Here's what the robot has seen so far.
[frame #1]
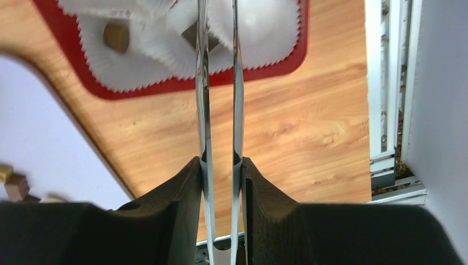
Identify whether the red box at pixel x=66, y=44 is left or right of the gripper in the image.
left
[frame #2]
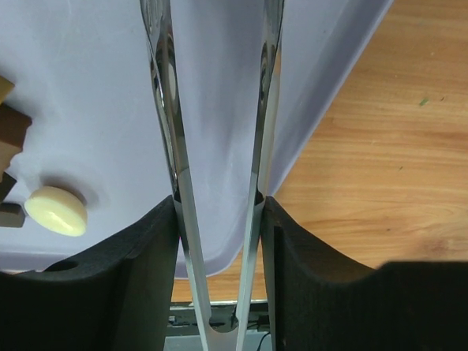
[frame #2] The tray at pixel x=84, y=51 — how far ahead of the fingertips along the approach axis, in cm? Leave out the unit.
3.7
